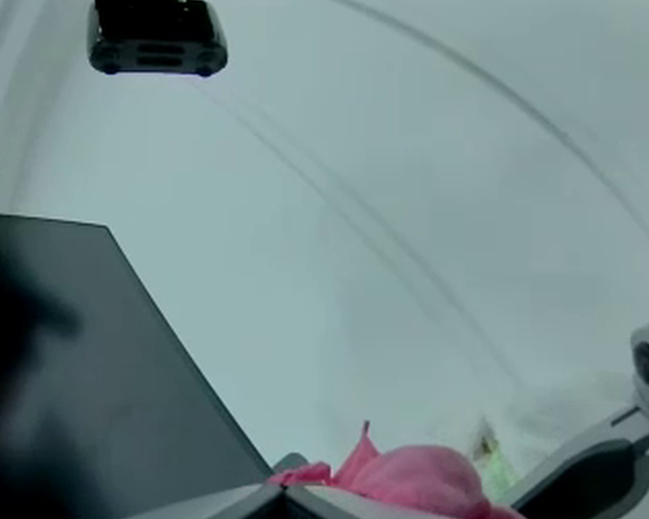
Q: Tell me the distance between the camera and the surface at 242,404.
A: 60.5 centimetres
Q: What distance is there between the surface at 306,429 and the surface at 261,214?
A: 43.2 centimetres
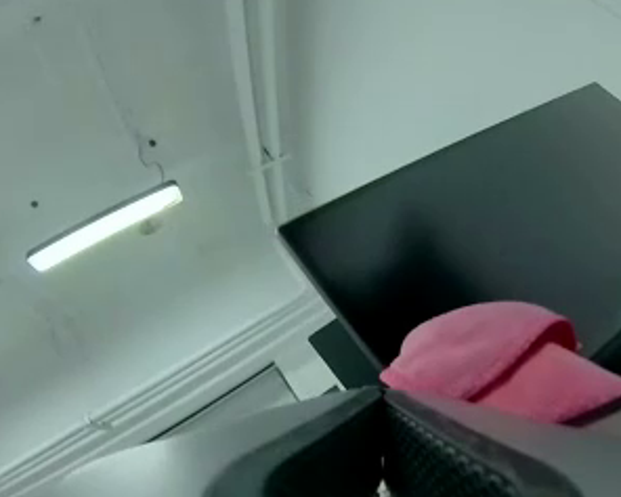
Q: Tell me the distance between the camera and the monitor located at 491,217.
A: 21.2 centimetres
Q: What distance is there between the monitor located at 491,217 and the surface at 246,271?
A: 330.2 centimetres
